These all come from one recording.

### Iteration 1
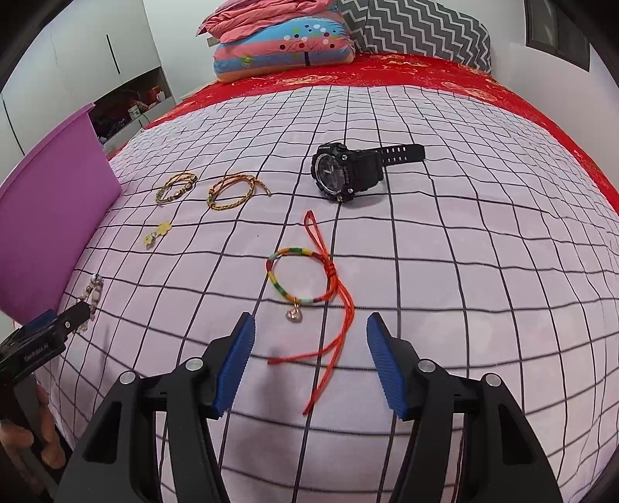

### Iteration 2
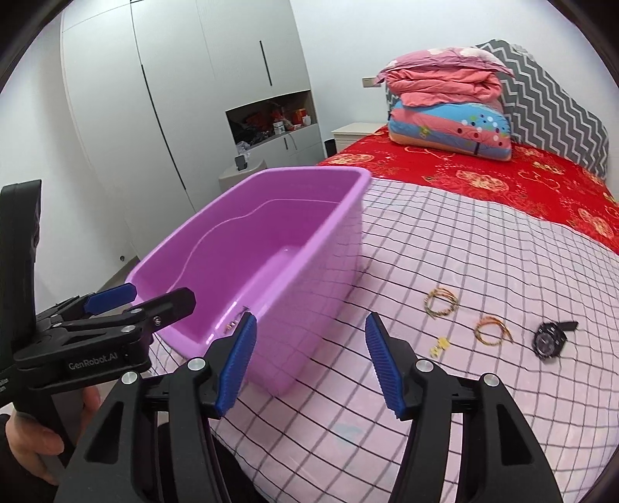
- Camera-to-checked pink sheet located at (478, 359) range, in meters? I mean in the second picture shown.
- 0.271 metres
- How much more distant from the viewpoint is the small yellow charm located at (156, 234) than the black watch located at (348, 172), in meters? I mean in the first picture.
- 0.045 metres
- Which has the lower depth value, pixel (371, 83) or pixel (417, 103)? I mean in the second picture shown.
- pixel (417, 103)
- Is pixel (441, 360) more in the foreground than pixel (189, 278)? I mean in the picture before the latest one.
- yes
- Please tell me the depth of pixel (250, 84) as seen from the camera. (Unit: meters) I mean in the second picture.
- 1.456 metres
